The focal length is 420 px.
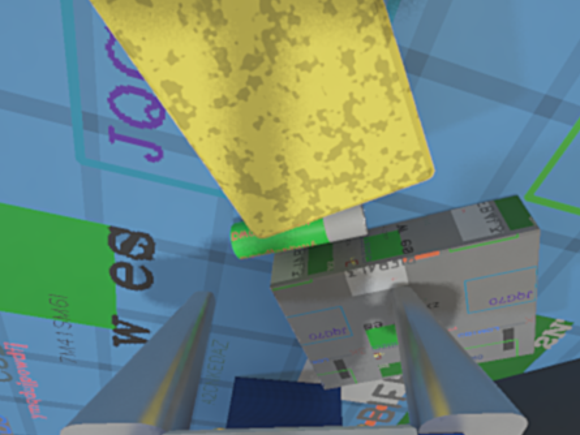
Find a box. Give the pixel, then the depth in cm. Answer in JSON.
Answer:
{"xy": [428, 258], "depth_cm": 14.3}

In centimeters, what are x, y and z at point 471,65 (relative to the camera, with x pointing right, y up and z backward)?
(5.6, 4.6, -12.7)

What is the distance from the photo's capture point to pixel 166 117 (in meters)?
0.145

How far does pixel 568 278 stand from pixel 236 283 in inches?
5.88

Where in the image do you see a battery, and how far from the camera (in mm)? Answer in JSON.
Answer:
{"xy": [301, 235], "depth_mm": 152}

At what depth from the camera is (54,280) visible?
0.635 ft

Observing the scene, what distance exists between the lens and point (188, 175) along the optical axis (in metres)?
0.157

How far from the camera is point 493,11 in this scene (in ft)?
0.388

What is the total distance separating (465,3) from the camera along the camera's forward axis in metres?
0.118

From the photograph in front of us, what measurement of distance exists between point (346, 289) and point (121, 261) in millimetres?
96

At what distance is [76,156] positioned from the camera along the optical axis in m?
0.156

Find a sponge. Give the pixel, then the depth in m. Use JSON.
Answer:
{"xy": [265, 64], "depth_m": 0.096}

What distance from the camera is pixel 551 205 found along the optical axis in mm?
153

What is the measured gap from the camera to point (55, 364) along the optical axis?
0.231m

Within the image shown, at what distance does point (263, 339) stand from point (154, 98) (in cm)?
12.5

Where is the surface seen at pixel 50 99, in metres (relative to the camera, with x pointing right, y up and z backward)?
(-0.075, 0.036, -0.144)

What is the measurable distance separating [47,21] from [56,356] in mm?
168
